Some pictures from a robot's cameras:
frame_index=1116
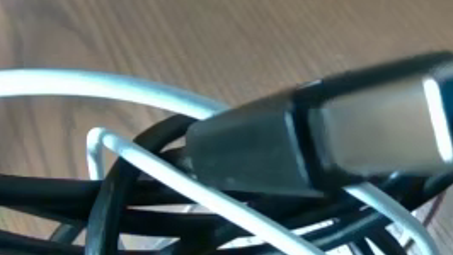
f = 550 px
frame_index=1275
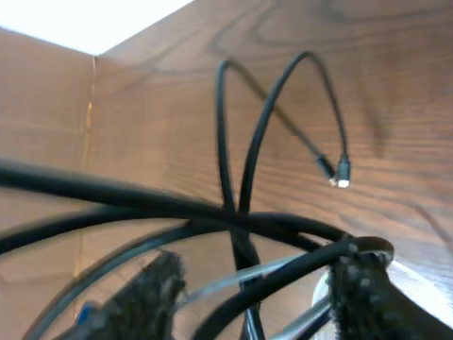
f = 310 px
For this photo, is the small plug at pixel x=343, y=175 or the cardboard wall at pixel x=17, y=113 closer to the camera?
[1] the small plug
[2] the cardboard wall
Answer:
1
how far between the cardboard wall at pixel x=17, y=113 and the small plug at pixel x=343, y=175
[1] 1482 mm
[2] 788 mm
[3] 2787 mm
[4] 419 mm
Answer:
2
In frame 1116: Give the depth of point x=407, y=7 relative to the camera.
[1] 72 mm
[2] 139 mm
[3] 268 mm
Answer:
3
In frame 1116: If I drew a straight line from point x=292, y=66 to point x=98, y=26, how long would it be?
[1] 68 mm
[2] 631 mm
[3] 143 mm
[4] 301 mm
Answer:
3
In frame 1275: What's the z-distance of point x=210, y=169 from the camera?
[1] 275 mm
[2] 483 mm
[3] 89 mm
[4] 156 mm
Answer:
2
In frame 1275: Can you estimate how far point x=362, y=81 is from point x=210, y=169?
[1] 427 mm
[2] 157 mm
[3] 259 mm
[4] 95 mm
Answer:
3
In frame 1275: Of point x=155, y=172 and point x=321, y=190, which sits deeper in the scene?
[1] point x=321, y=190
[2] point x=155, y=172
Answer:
2
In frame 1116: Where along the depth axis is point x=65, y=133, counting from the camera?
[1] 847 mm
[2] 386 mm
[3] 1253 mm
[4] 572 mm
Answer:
2
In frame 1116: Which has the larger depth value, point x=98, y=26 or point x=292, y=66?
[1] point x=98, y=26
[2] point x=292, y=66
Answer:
1
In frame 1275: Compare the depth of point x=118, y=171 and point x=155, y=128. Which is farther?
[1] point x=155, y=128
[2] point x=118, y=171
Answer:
2
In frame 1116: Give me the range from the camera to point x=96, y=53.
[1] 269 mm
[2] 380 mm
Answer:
2
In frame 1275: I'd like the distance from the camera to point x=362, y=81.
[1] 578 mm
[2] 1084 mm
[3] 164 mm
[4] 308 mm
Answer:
4
